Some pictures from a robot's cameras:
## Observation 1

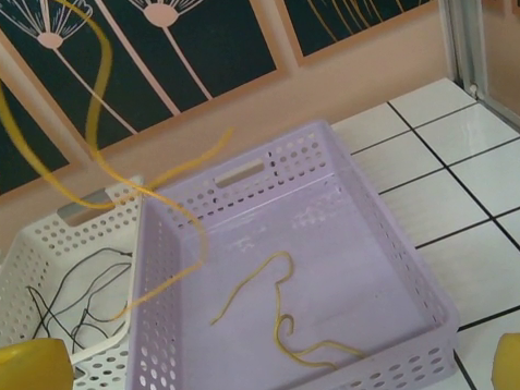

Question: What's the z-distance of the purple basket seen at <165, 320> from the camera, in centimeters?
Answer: Somewhere near 44.9cm.

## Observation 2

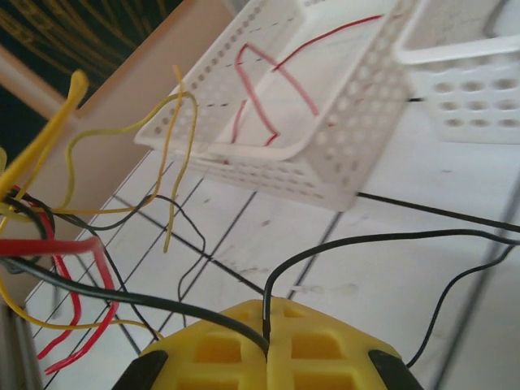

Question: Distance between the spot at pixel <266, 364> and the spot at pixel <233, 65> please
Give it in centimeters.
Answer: 42.5cm

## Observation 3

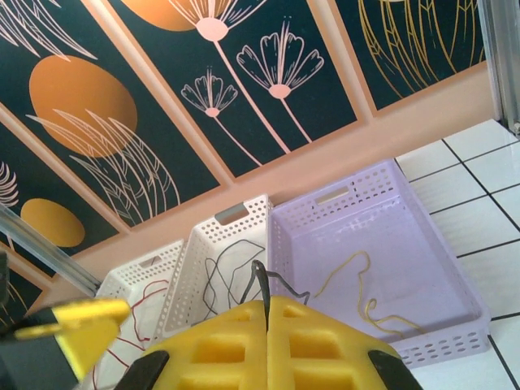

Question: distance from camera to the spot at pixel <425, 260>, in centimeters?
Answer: Roughly 48.2cm.

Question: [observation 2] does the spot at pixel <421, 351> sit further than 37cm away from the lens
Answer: No.

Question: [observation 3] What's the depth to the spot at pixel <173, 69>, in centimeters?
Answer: Around 63.3cm.

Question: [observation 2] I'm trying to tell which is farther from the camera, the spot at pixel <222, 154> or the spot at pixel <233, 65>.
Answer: The spot at pixel <233, 65> sits farther back.

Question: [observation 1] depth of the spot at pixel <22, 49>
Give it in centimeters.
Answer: The camera is 57.4cm from the spot at pixel <22, 49>.

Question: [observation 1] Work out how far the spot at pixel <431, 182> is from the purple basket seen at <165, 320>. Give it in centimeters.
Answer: About 33.6cm.

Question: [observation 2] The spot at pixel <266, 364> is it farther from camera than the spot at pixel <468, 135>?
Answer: No.

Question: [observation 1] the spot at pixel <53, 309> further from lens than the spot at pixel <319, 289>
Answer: Yes.

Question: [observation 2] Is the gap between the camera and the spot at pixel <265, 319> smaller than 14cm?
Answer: Yes.

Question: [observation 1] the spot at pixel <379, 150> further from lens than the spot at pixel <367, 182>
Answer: Yes.

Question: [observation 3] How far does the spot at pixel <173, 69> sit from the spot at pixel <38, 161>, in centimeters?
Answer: That's roughly 43.1cm.

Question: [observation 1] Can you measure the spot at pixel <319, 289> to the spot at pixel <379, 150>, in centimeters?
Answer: Straight line: 23.5cm.

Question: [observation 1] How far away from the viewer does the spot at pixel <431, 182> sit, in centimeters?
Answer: 49.7cm from the camera.

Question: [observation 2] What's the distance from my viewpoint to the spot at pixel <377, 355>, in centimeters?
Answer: Approximately 6.1cm.

